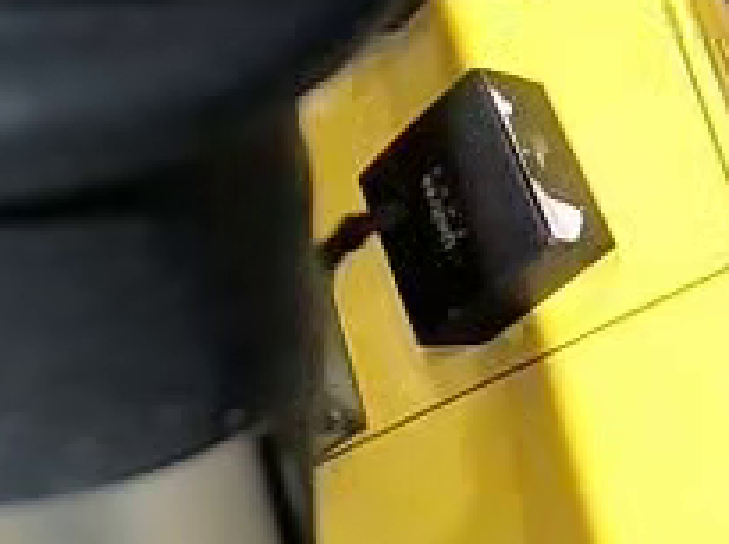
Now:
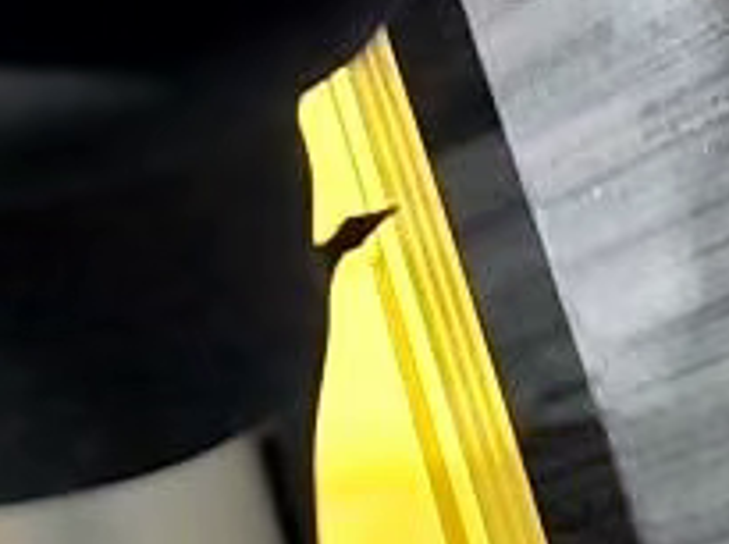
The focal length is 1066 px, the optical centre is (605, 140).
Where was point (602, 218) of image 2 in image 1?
out of view
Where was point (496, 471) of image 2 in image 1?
out of view
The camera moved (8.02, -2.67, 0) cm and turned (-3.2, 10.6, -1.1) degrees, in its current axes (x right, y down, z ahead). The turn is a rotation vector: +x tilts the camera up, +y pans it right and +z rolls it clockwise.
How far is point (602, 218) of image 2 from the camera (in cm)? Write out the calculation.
In image 1: out of view, so can't triangulate
Depth ≈ 63.7 cm
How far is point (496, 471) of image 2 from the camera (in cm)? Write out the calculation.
In image 1: out of view, so can't triangulate
Depth ≈ 47.8 cm
